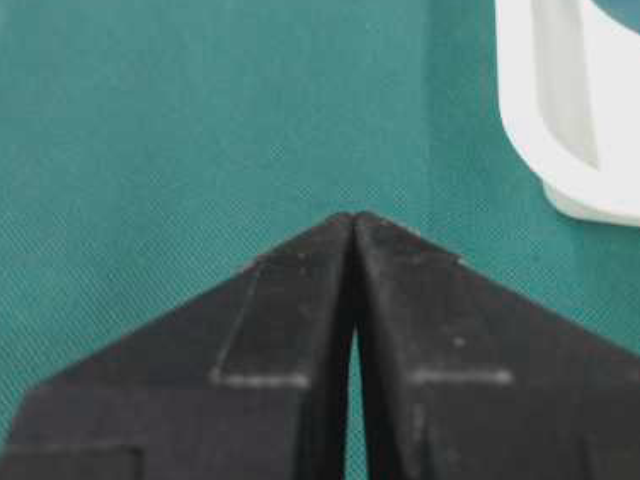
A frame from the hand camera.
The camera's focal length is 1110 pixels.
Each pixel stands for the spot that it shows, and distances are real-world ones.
the spot at pixel x=533, y=213 → the spot at pixel x=41, y=288 length - 13.0 cm
shallower of the spot at pixel x=201, y=479 and the spot at pixel x=7, y=240 - the spot at pixel x=201, y=479
measured depth of the spot at pixel x=533, y=213 - 29.9 cm
the spot at pixel x=41, y=288 depth value - 27.2 cm
Euclidean distance the spot at pixel x=201, y=479 to the spot at pixel x=537, y=94 - 22.1 cm
the spot at pixel x=511, y=302 camera distance - 11.3 cm
